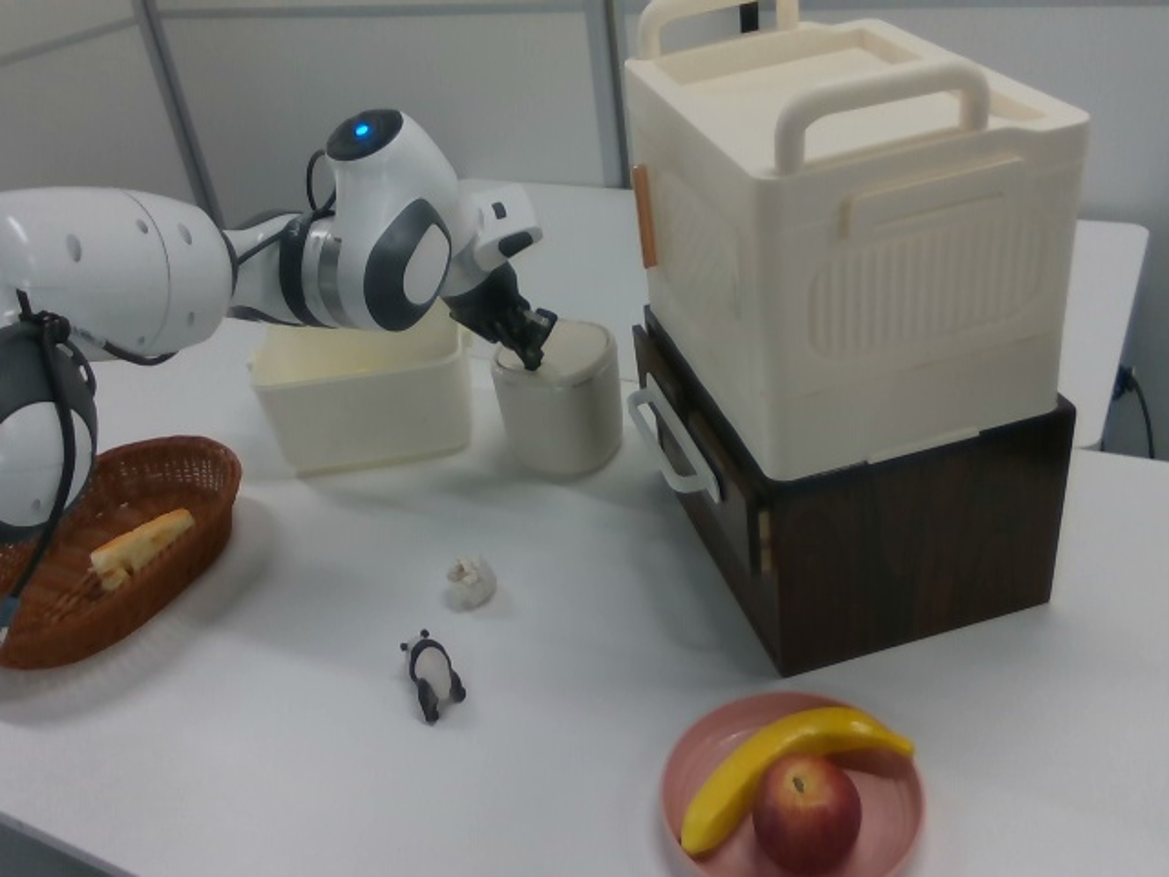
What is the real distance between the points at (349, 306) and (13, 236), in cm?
31.4
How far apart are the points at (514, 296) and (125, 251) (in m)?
0.46
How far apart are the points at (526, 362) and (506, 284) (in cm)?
14.1
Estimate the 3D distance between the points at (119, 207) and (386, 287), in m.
0.25
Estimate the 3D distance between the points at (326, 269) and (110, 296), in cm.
26.0
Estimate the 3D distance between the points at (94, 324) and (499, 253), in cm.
43.0
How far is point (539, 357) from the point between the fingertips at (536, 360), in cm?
1.6
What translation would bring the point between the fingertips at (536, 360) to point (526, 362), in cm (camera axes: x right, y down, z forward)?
-0.9, 0.3, -1.4
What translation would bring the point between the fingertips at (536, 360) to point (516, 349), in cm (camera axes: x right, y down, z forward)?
-2.0, -0.9, -3.1
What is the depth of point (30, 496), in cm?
57.3
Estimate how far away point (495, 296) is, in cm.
105.8
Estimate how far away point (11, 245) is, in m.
0.61
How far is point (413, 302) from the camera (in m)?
0.92
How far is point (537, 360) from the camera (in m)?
1.18
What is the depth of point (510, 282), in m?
1.07
